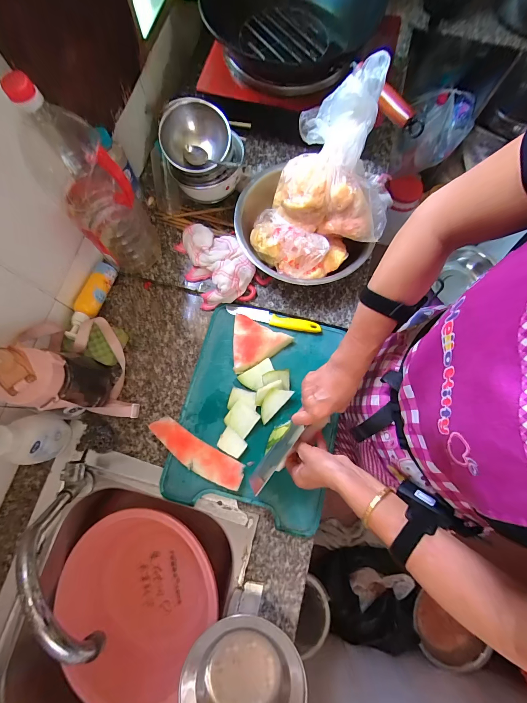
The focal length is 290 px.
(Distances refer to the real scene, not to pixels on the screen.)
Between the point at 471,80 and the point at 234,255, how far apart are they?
0.975 meters

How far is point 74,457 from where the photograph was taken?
0.552 meters

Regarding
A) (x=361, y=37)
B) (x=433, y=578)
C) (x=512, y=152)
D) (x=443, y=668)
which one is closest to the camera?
(x=512, y=152)

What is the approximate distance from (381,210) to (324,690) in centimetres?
111.8

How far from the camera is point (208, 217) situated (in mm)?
638

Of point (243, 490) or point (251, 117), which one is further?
point (251, 117)

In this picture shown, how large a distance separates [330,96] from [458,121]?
784 mm

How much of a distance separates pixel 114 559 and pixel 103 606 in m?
0.077

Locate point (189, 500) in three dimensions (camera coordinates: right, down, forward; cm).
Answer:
(-13.3, 26.7, 52.5)

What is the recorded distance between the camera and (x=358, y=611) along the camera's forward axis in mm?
979

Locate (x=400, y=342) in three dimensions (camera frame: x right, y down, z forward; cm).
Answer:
(21.1, -1.4, 44.8)

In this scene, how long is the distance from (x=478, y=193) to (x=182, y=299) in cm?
51.1

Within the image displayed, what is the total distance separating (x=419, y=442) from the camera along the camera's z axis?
33.7 cm

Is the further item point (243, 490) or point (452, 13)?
point (452, 13)

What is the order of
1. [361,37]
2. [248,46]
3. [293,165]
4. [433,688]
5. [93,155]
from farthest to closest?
[433,688]
[361,37]
[248,46]
[293,165]
[93,155]

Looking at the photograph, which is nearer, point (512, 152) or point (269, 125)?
point (512, 152)

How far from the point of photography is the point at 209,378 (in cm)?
58.0

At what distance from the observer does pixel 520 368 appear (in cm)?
19.7

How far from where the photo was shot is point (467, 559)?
32.0 centimetres

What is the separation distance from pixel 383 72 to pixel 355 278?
1.031 feet

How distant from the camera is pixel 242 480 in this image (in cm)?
52.0

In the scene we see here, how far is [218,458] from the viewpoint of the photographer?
0.535 metres

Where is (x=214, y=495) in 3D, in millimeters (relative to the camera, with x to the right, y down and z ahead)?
(-88, 261, 530)
